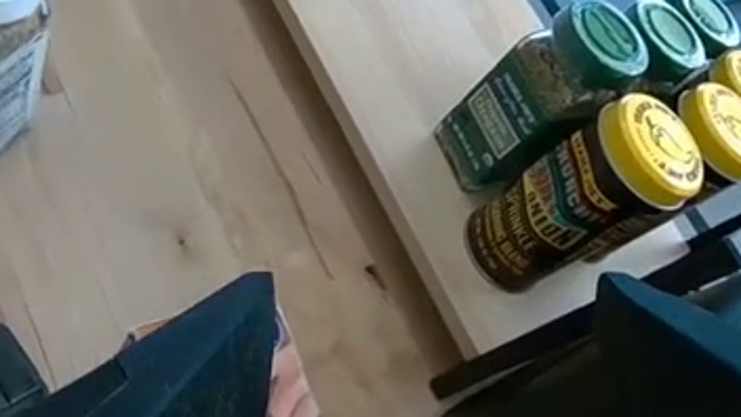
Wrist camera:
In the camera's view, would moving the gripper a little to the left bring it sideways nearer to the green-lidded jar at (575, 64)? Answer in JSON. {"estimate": "no"}
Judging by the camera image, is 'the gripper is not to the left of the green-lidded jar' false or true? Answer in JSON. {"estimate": "false"}
